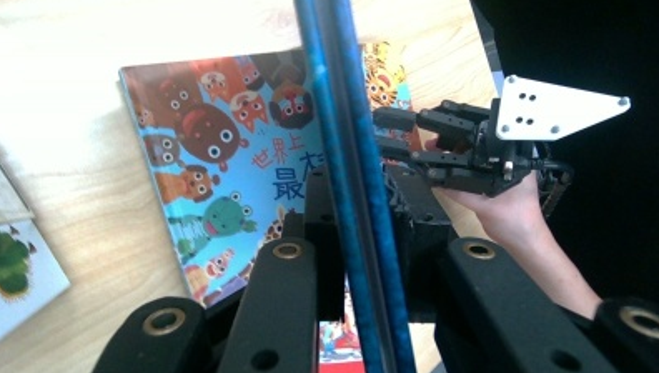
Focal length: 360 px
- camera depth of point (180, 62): 26.6 centimetres
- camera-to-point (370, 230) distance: 7.2 centimetres
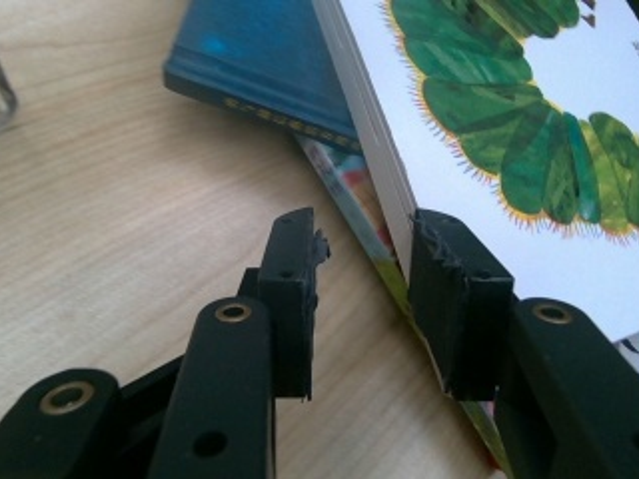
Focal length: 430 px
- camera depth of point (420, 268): 9.1 centimetres
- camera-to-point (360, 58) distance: 10.9 centimetres
